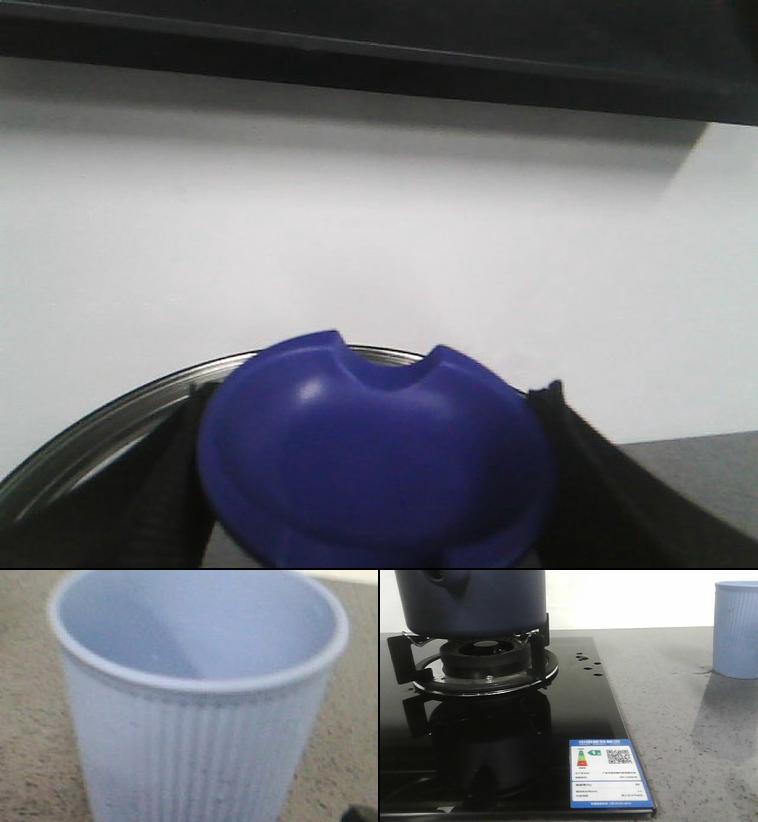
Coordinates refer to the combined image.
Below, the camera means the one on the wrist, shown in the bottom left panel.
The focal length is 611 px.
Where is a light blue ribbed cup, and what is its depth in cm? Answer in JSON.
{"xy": [194, 738], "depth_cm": 15.2}
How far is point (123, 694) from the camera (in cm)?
15.1
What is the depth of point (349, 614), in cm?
39.1
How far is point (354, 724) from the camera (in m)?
0.303
